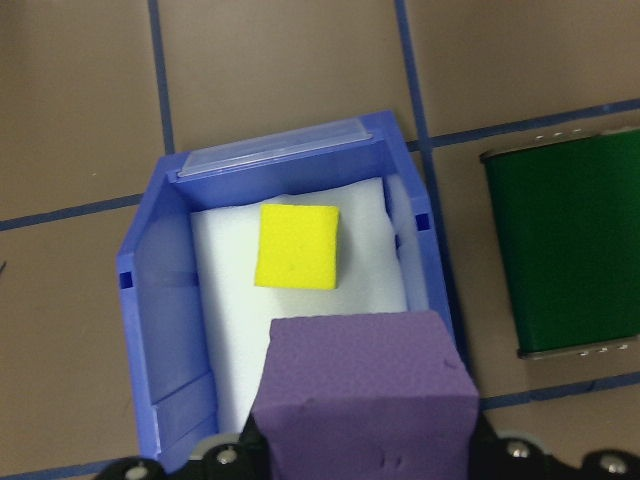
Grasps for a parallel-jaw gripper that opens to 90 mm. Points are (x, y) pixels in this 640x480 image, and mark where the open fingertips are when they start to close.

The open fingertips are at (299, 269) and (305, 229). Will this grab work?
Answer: No

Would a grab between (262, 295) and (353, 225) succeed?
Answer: Yes

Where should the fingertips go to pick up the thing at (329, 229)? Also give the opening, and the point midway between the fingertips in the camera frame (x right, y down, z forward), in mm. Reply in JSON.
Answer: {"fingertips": [[252, 248], [353, 250]], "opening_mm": 80, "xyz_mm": [-17, 7, 364]}

